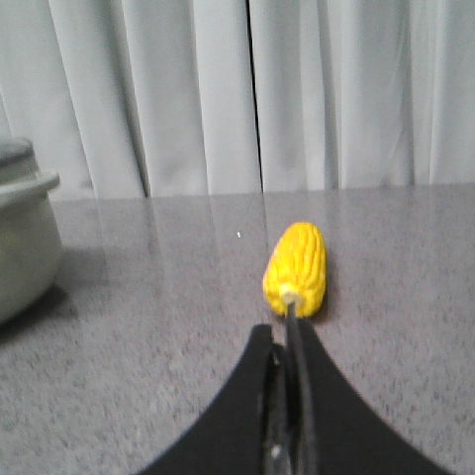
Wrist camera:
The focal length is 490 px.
Prompt: Find the corn in the image. Is the pot located at 10,237 to the right or left of it?
Response: left

Prompt: Moving the gripper 43 centimetres ahead, are its fingertips carried past the pot located at 10,237?
Response: Yes

